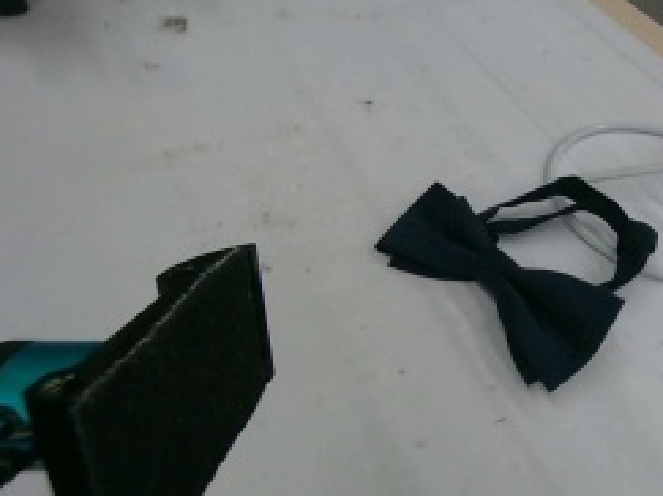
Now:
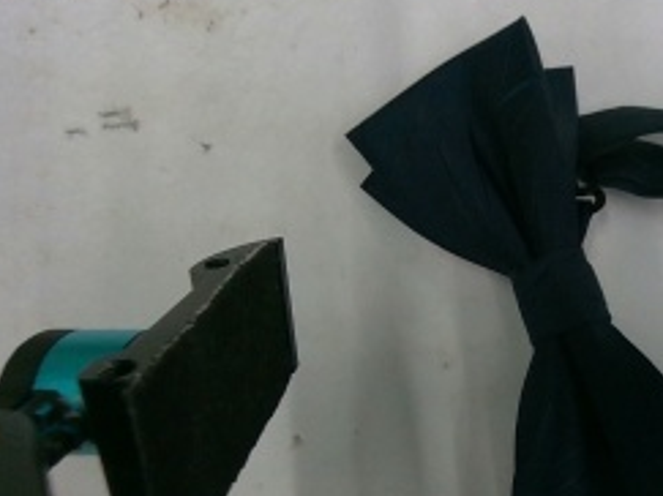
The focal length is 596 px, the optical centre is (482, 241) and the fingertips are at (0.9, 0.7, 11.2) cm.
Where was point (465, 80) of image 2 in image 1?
[421, 211]
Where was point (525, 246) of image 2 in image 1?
[476, 253]
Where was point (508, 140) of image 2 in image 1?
[451, 218]
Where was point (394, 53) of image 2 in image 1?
[379, 214]
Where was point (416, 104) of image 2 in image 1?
[402, 226]
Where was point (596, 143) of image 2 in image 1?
[485, 220]
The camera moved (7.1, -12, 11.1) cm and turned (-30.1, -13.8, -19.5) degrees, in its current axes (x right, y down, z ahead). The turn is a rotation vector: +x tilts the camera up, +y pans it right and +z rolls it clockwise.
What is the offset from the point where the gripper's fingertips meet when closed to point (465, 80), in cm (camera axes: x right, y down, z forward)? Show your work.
Match in image 1: (421, 211)
Lens distortion: small
Corrected for the turn = (421, 211) rotated by (30.1, 13.8, 19.5) degrees = (647, -139)
Disparity in y = -139 - 80 = -219 px
Pixels from centre = -139 - 241 = -380 px
Depth = (focal length * move down - pixels from centre * move ahead) / disparity = (596 * (-12) - (-380) * 11.1) / (-219) = (-7152 - (-4218)) / (-219) = -2934 / (-219) = 13.4 cm
Right of the camera = (x - centre x) * depth / focal length = (465 - 482) * 13.4 / 596 = -0.4 cm
Down from the camera = (y - centre y) * depth / focal length = (80 - 241) * 13.4 / 596 = -3.6 cm
Offset = (right, down, depth) - fingertips = (-0.4, -3.6, 13.4) - (0.9, 0.7, 11.2) = (-1.3, -4.3, 2.2) cm
Between the fingers? no
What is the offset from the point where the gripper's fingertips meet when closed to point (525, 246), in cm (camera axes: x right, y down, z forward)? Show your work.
Match in image 1: (476, 253)
Lens distortion: small
Corrected for the turn = (476, 253) rotated by (30.1, 13.8, 19.5) degrees = (689, -63)
Disparity in y = -63 - 246 = -309 px
Pixels from centre = -63 - 241 = -304 px
Depth = (focal length * move down - pixels from centre * move ahead) / disparity = (596 * (-12) - (-304) * 11.1) / (-309) = (-7152 - (-3374.4)) / (-309) = -3777.6 / (-309) = 12.2 cm
Right of the camera = (x - centre x) * depth / focal length = (525 - 482) * 12.2 / 596 = 0.9 cm
Down from the camera = (y - centre y) * depth / focal length = (246 - 241) * 12.2 / 596 = 0.1 cm
Offset = (right, down, depth) - fingertips = (0.9, 0.1, 12.2) - (0.9, 0.7, 11.2) = (0.0, -0.6, 1.0) cm
Between the fingers? maybe
